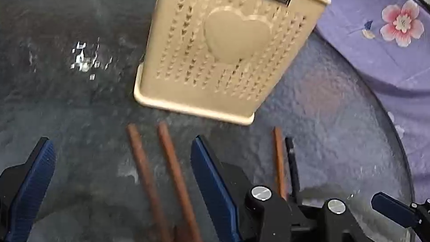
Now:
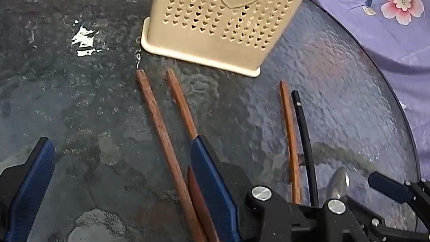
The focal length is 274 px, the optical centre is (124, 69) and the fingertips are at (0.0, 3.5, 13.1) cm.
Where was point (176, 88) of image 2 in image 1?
[167, 142]
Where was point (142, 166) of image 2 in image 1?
[132, 206]
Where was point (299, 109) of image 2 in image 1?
[291, 157]
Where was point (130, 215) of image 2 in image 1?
out of view
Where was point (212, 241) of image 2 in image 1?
out of view
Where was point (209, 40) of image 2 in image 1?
[202, 92]
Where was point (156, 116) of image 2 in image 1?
[145, 170]
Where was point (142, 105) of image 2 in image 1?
[133, 158]
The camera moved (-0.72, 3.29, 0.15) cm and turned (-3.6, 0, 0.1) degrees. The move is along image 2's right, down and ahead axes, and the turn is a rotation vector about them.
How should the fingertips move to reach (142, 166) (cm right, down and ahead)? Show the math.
Match in image 1: (132, 206)
Lens distortion: too large to triangulate
Depth by eye ~ 18.3 cm
Right of the camera ~ 1.3 cm
Down from the camera ~ 6.8 cm
Offset = (right, down, depth) - fingertips = (1.3, 6.8, 18.3) - (0.0, 3.5, 13.1) = (1.3, 3.3, 5.2) cm
Would the fingertips close on that exact spot? no
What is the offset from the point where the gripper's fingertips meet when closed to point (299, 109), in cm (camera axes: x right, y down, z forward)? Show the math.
Match in image 1: (291, 157)
Lens distortion: too large to triangulate
Depth by eye ~ 23.9 cm
Right of the camera ~ 18.1 cm
Down from the camera ~ 4.2 cm
Offset = (right, down, depth) - fingertips = (18.1, 4.2, 23.9) - (0.0, 3.5, 13.1) = (18.1, 0.7, 10.8) cm
Would the fingertips close on that exact spot? no
